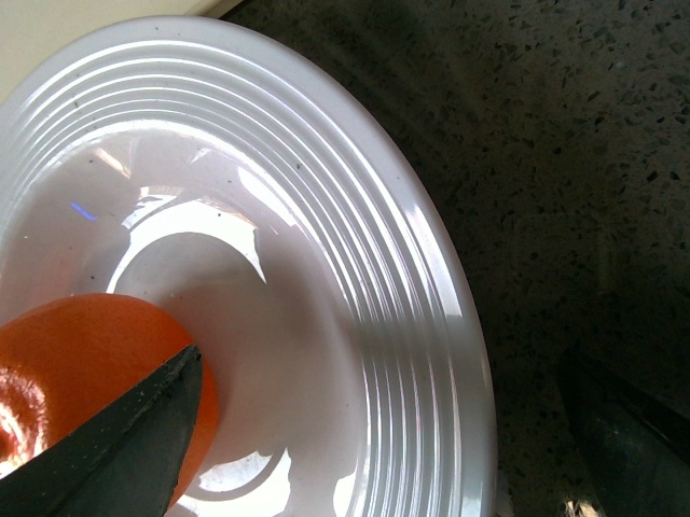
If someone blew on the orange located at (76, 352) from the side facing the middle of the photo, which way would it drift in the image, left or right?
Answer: Left.
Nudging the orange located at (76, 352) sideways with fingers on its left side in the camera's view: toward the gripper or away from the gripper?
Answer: Toward the gripper.
